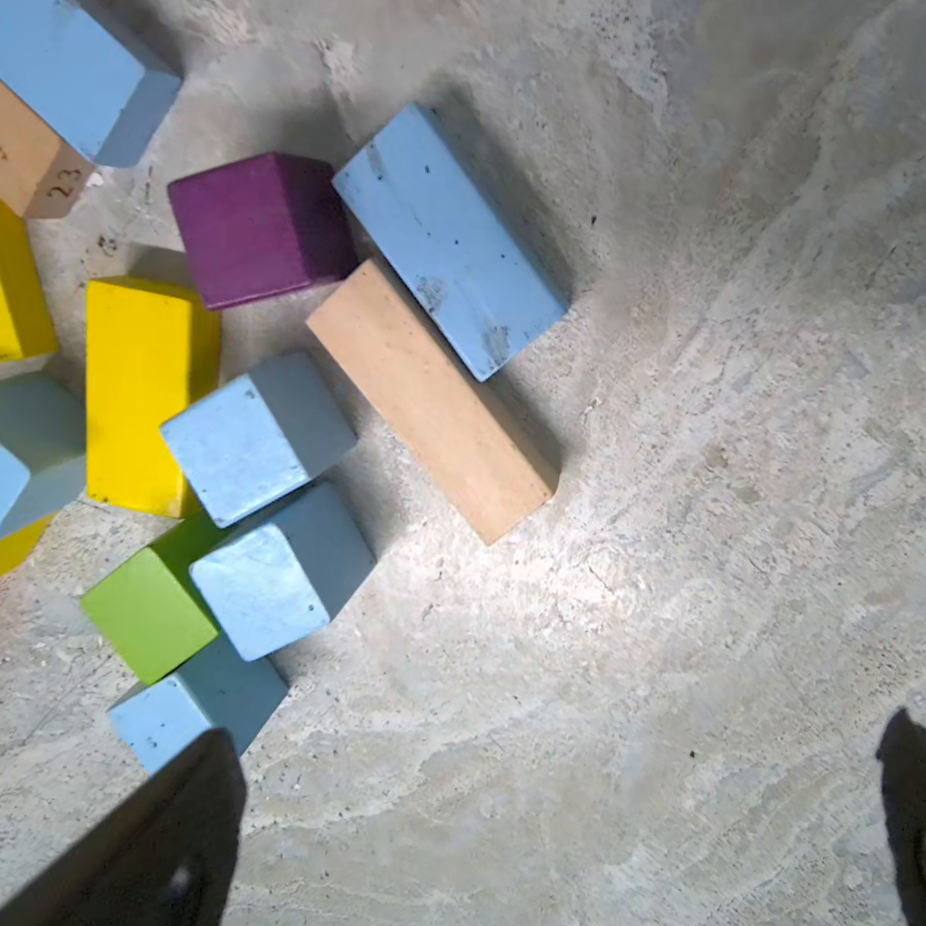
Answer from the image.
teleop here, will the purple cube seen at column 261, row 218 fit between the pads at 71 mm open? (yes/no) Yes.
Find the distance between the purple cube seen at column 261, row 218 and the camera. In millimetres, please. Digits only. 151
